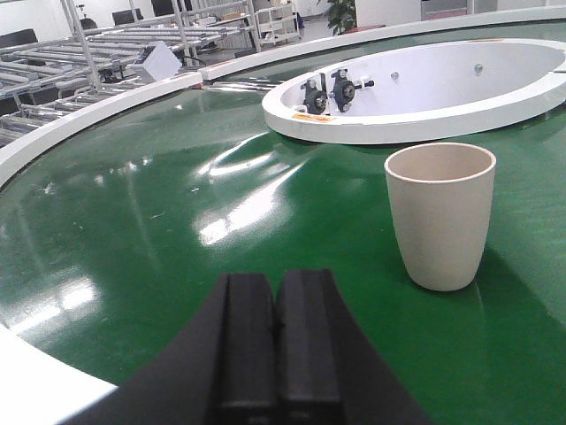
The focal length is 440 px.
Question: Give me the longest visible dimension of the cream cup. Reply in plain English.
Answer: I'd put the cream cup at 118 mm.

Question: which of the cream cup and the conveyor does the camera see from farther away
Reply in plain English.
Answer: The conveyor is the farther one.

